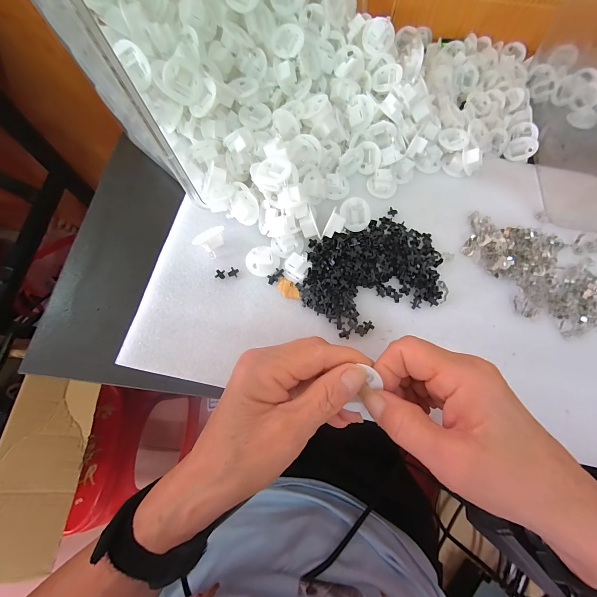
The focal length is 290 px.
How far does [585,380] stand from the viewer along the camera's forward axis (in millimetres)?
259

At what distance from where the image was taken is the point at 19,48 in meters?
0.50

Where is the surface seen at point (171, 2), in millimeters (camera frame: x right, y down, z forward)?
(-114, -267, 259)

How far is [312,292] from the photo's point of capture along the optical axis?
27.3cm

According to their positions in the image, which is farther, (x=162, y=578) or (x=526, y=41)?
(x=526, y=41)

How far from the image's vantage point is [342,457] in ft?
1.63

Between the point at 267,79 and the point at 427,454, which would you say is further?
the point at 267,79

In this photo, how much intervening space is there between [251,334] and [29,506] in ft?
1.29

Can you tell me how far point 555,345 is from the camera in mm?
269

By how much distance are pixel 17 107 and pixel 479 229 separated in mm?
782

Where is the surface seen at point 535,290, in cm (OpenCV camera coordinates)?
(23.4, -0.8, 28.4)

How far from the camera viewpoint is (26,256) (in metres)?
0.56

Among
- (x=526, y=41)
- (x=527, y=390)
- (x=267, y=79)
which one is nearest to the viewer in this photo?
(x=527, y=390)

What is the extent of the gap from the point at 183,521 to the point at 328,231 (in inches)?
9.37

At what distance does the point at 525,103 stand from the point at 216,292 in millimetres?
440

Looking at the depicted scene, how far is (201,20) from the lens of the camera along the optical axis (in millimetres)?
258

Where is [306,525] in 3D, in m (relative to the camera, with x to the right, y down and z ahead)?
(0.008, 0.229, 0.290)

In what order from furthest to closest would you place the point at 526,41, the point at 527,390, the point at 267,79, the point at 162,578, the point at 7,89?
1. the point at 7,89
2. the point at 526,41
3. the point at 267,79
4. the point at 527,390
5. the point at 162,578

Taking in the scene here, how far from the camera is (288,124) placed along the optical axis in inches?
11.00

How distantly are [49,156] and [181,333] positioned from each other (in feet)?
2.07

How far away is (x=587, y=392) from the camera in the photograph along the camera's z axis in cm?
25.6

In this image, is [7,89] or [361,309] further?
[7,89]

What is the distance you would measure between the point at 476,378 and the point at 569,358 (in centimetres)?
20.1
